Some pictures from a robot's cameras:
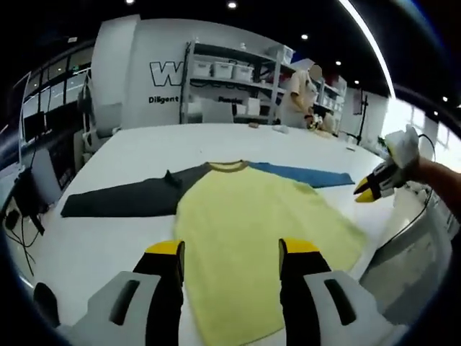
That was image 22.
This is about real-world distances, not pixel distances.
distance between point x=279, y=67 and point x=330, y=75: 9ft.
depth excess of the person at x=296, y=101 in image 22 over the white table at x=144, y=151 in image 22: 3ft.
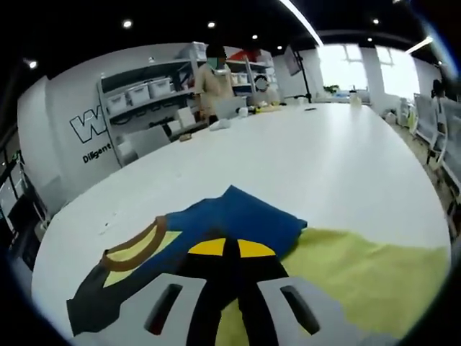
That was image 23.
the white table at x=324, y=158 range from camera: 1ft.
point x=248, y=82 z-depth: 10ft.
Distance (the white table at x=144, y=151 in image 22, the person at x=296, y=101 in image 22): 5ft.
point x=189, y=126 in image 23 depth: 7ft.
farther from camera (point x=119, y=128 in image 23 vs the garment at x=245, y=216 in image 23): Point x=119, y=128 in image 23.
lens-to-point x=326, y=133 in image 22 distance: 5ft.
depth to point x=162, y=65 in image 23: 5ft.
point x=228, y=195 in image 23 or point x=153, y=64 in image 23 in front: Point x=228, y=195 in image 23.
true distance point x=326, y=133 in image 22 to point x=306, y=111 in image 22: 1ft.
